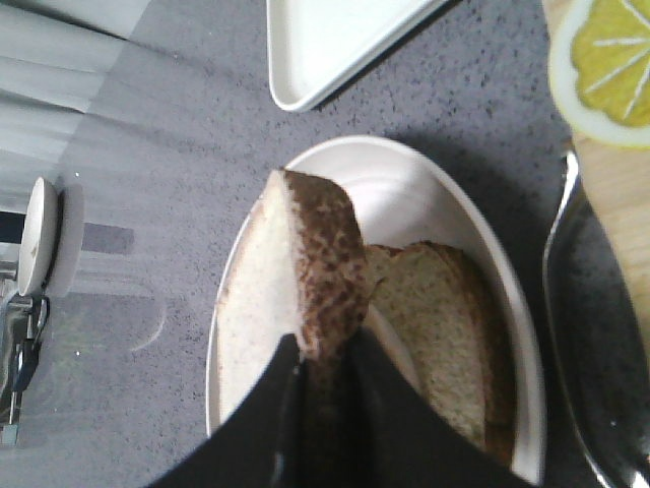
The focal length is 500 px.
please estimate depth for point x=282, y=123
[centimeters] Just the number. 30.1
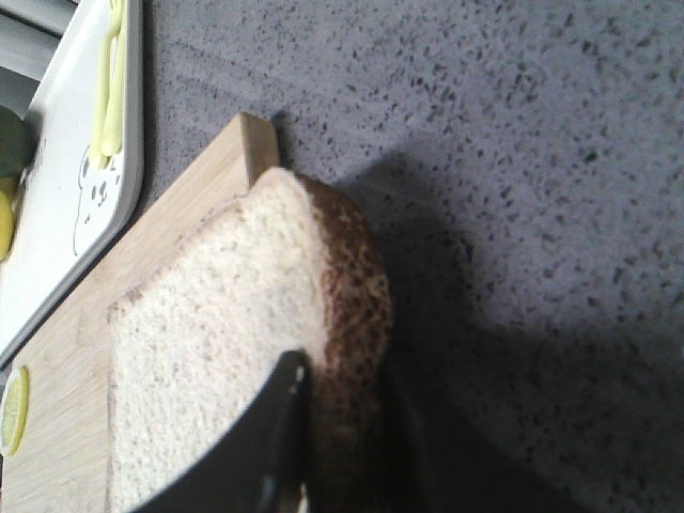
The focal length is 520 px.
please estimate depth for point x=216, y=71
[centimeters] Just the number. 27.3
